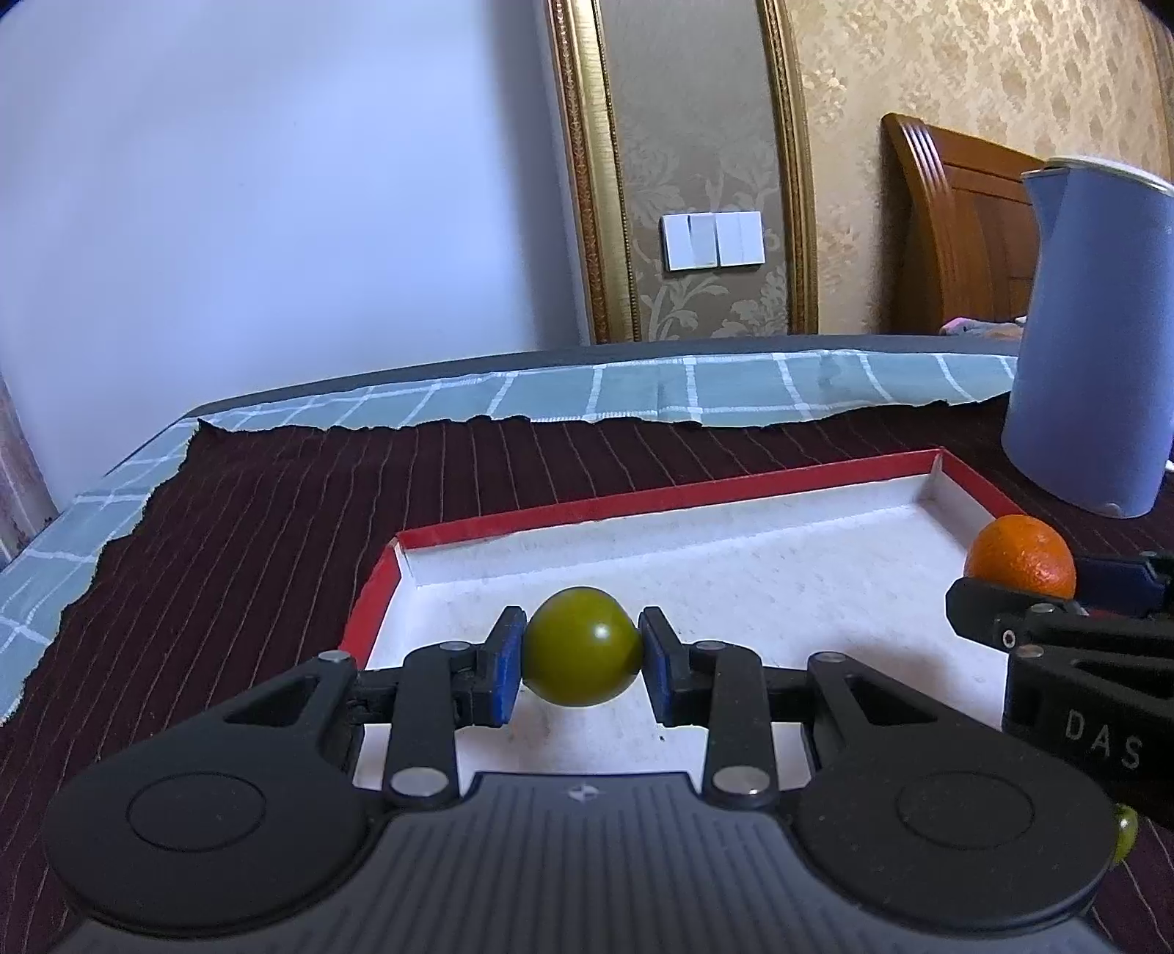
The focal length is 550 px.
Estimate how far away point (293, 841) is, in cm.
4.5
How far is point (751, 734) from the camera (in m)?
0.070
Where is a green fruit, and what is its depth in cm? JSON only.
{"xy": [580, 643], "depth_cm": 12.9}
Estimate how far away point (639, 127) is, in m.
0.686
